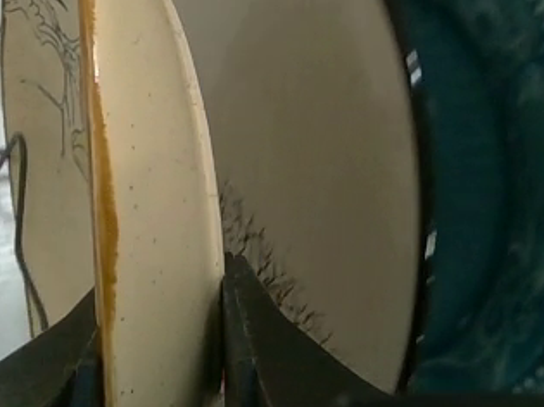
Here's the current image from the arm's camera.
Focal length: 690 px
The distance between the lens and the point at (287, 135) is 17.3 centimetres.
The point at (187, 352) sits 10.9 centimetres from the camera.
The distance of the point at (154, 226) from the point at (354, 261) is about 6.8 centimetres.
